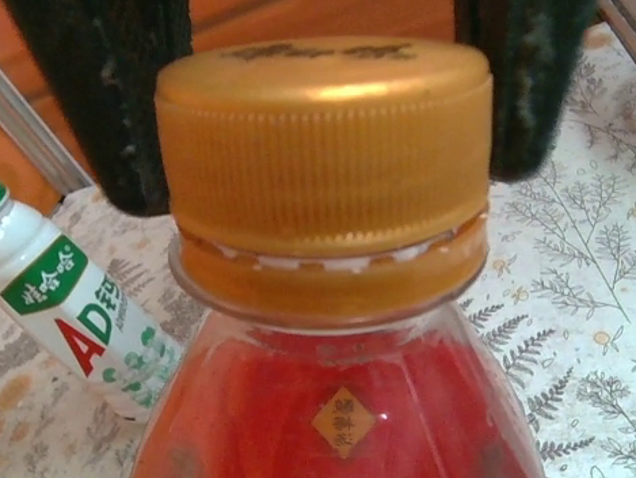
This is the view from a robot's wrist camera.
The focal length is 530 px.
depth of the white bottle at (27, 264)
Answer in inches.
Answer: Around 11.5 in.
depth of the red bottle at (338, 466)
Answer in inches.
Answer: Around 2.0 in.
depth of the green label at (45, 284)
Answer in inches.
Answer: Around 11.7 in.
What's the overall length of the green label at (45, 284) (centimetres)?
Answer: I'd put the green label at (45, 284) at 4.9 cm.
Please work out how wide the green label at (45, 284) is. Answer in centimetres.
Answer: Best guess: 2.7 cm.
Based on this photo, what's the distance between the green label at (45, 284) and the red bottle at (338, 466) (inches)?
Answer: 11.6 in or so.
